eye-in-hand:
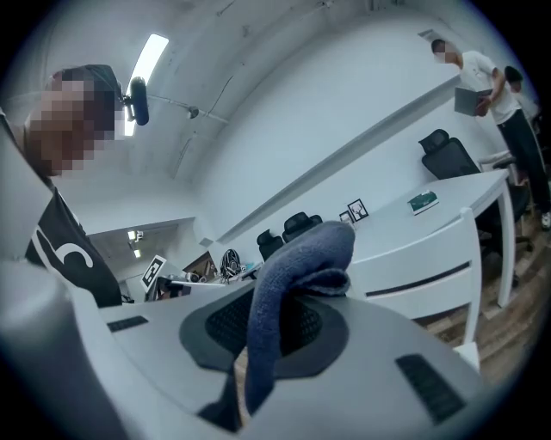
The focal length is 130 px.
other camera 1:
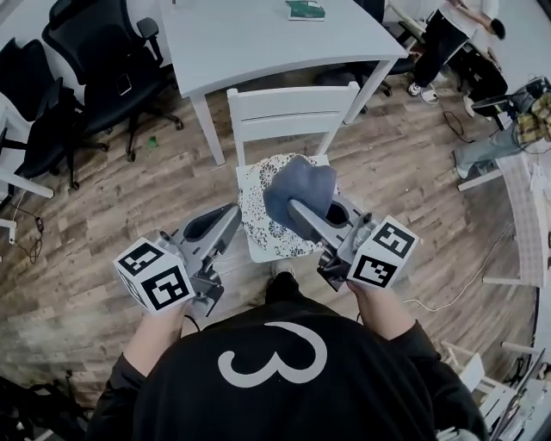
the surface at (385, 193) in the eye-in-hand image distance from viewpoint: 3.4ft
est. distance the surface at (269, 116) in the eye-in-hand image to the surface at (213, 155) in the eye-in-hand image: 4.2ft
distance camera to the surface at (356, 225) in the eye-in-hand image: 3.6ft
